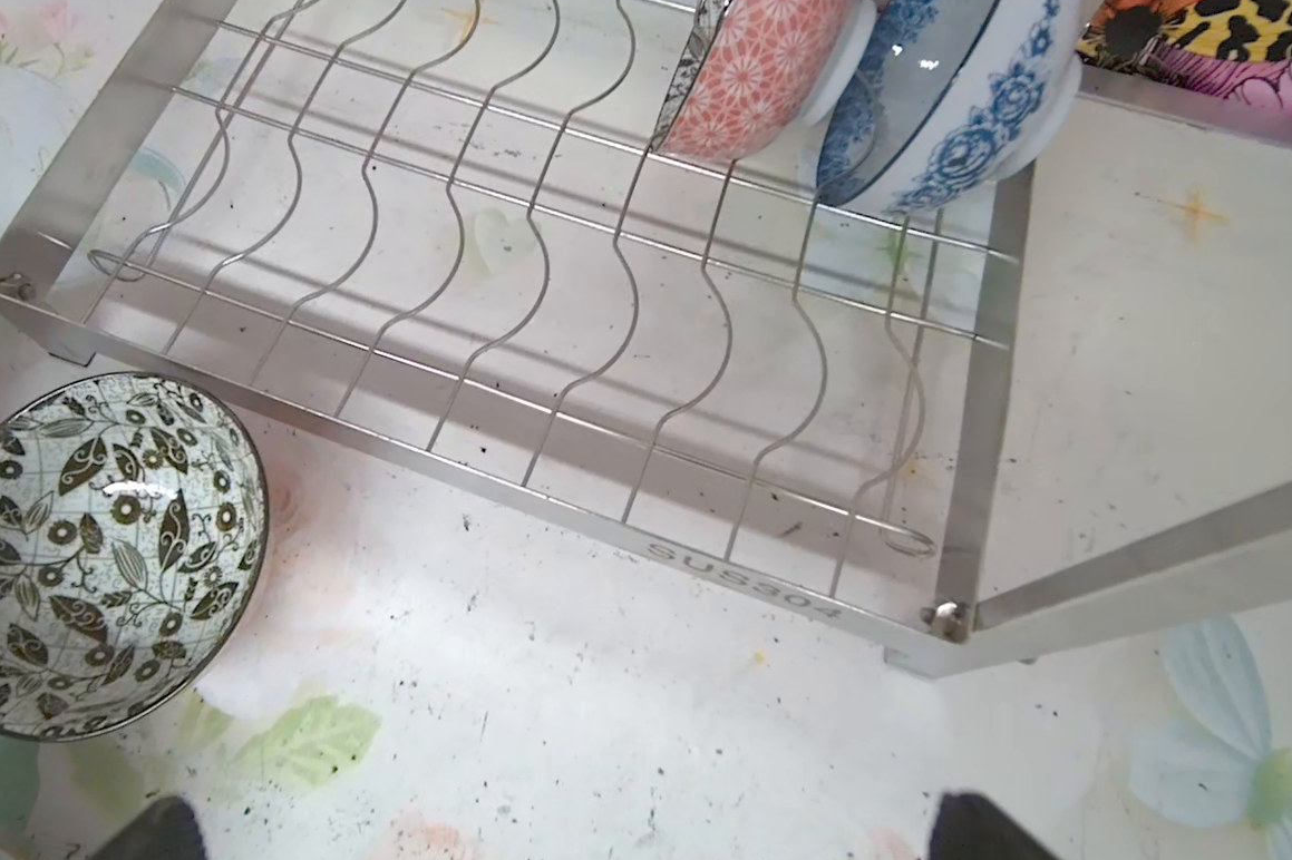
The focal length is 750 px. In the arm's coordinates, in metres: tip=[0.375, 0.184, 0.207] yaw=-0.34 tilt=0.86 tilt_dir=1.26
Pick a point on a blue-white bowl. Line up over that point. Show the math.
Blue-white bowl: at (964, 64)
Where the gripper would land: (576, 775)
Error right in the picture ≈ 0.126 m
Error up in the picture ≈ 0.194 m
Picture right, in the arm's axes = (cos(yaw), sin(yaw)) = (cos(-0.34), sin(-0.34)) = (0.943, -0.333)
Picture up, in the arm's axes = (-sin(yaw), cos(yaw)) = (0.333, 0.943)
Move = error right * picture right + error up * picture up = 0.126 * (0.943, -0.333) + 0.194 * (0.333, 0.943) = (0.183, 0.141) m
New position = tip + move = (0.375, 0.184) + (0.183, 0.141) = (0.558, 0.325) m
Length of the move = sqrt(0.183^2 + 0.141^2) = 0.231 m
Lined up before moving (within 0.02 m)? 0.231 >= 0.02, so no
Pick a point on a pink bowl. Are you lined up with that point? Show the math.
Pink bowl: at (775, 17)
Where the gripper would land: (576, 775)
Error right in the picture ≈ 0.071 m
Error up in the picture ≈ 0.222 m
Picture right, in the arm's axes = (cos(yaw), sin(yaw)) = (cos(-0.34), sin(-0.34)) = (0.943, -0.333)
Picture up, in the arm's axes = (-sin(yaw), cos(yaw)) = (0.333, 0.943)
Move = error right * picture right + error up * picture up = 0.071 * (0.943, -0.333) + 0.222 * (0.333, 0.943) = (0.141, 0.186) m
New position = tip + move = (0.375, 0.184) + (0.141, 0.186) = (0.516, 0.370) m
Length of the move = sqrt(0.141^2 + 0.186^2) = 0.233 m
Lined up (within 0.02 m)? 0.233 >= 0.02, so no
